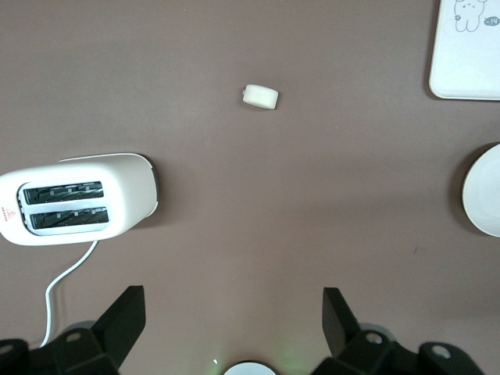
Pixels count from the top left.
**In the wrist view, how should the gripper be shifted to sit in line with the cream toaster at (74,199)? Roughly is fine.**
The planar move that aligns the end effector with the cream toaster at (74,199) is 289 mm to the left and 18 mm up.

**Report the distance the cream toaster at (74,199) lies ahead of the fingertips along the gripper's heading. Roughly is fine.**
Looking down the gripper's axis, the fingertips are behind the cream toaster at (74,199) by 343 mm.

